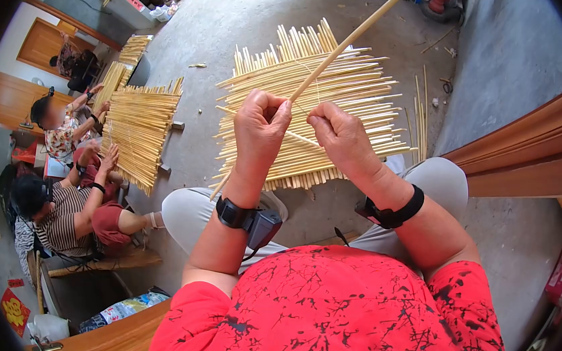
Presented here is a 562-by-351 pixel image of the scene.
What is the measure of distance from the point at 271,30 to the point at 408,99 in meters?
0.772

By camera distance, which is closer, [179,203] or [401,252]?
[401,252]

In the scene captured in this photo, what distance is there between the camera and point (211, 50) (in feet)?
3.383

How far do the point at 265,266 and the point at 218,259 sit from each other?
8.1 centimetres

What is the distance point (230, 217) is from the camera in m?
0.279

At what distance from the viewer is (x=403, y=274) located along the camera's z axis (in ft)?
0.689

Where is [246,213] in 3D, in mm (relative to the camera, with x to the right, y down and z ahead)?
(-48, 54, 284)

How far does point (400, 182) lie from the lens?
0.234 m

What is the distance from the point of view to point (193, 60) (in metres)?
1.068

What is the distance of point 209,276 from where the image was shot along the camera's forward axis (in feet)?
0.901

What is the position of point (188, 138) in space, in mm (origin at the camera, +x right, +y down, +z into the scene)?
(-489, -194, 1005)

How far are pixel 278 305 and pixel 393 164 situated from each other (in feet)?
2.136

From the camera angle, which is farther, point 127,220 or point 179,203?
point 127,220

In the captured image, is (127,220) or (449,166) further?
(127,220)

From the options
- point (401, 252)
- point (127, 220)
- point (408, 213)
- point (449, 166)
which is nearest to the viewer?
point (408, 213)

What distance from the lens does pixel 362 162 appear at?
233 millimetres

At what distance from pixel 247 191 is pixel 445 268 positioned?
1.026ft

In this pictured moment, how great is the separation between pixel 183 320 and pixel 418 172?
41.9 centimetres

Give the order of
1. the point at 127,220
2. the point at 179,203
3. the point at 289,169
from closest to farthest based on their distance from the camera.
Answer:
the point at 179,203 < the point at 289,169 < the point at 127,220

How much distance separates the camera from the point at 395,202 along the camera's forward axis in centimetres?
23.3

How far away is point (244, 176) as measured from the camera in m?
0.264

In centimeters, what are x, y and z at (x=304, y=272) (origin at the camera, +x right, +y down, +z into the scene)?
(2.9, 12.1, 23.4)

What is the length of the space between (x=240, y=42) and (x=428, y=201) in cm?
117.3
